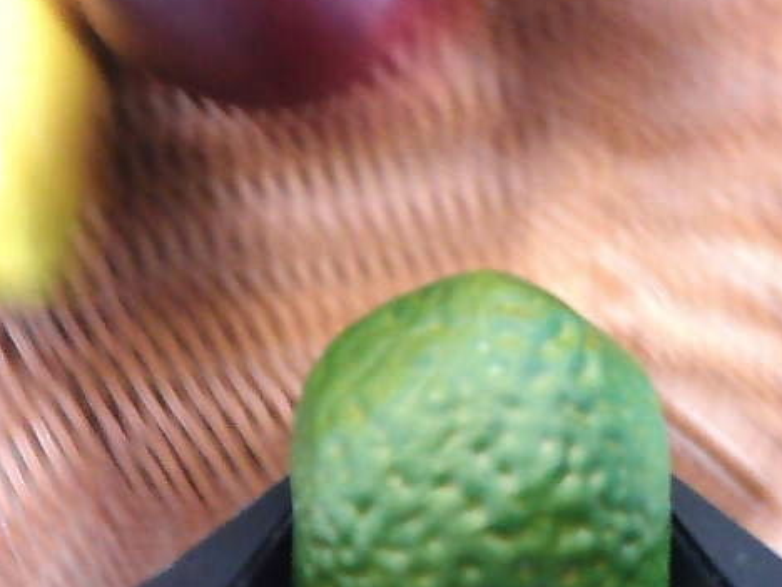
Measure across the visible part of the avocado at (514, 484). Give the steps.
Actual size ≈ 4.5 cm
Edge pixels: (291, 484), (670, 484)
Size in the image = 670 - 291 = 379 px
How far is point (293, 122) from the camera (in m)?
0.169
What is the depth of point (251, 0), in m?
0.112
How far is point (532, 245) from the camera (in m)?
0.186
